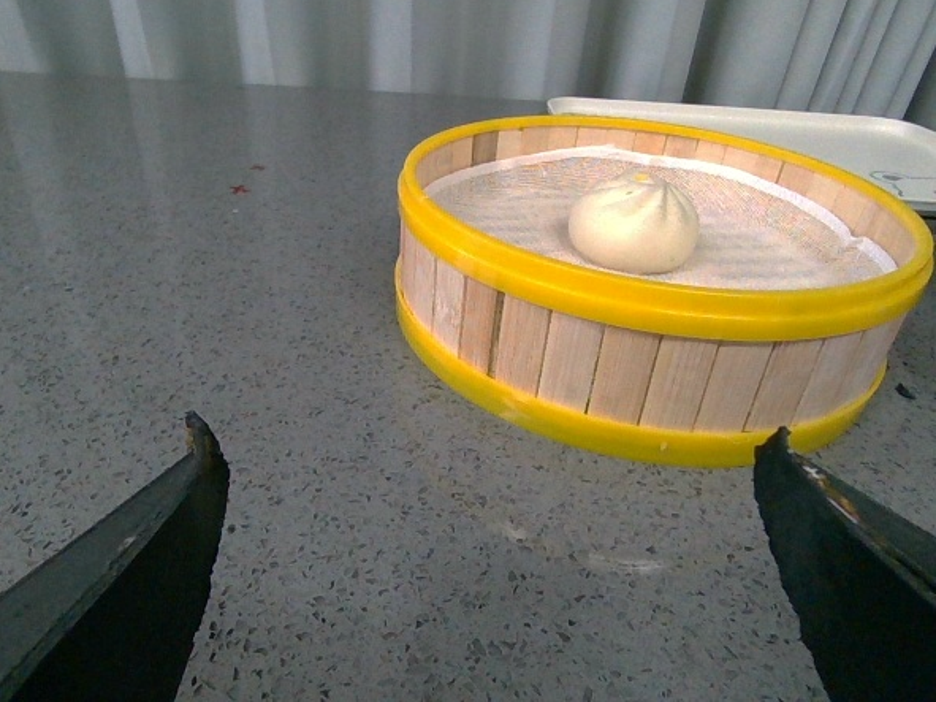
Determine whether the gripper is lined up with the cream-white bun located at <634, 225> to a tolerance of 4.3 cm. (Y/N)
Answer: N.
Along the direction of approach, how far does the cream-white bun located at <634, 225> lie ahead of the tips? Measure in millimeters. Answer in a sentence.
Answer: The approach-axis offset between the TCP and the cream-white bun located at <634, 225> is 178 mm.
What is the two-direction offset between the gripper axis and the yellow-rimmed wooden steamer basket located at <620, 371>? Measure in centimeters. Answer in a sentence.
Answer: To line the gripper up with the yellow-rimmed wooden steamer basket located at <620, 371> in its own frame, it should move 5.3 cm right and 4.3 cm down.
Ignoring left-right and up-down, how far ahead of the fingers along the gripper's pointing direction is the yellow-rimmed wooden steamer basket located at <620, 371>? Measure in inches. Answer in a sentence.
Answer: The approach depth from the fingertips to the yellow-rimmed wooden steamer basket located at <620, 371> is about 3.6 in.
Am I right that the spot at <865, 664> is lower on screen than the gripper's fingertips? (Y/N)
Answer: Y.
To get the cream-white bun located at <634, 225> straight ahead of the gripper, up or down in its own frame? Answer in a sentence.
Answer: For pointing at the cream-white bun located at <634, 225>, the required vertical shift in the end effector's frame is down.
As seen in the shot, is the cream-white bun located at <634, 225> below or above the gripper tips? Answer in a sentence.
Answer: In the shot, the cream-white bun located at <634, 225> is above the gripper tips.
